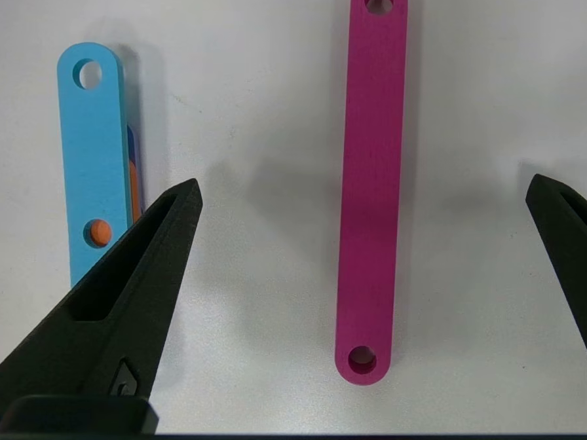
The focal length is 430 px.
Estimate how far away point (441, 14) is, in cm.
13.7
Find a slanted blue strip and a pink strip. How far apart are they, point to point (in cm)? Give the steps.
Slanted blue strip: pixel (94, 133), depth ≈ 13.2 cm
Pink strip: pixel (376, 29), depth ≈ 13.1 cm
Offset in the image plane ≈ 9.3 cm
Depth offset = 13.2 - 13.1 = 0.1 cm
Total distance = √(offset in the image plane² + depth offset²) = √(9.3² + 0.1²) = 9.3 cm
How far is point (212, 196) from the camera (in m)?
0.143
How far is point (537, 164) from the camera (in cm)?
13.6
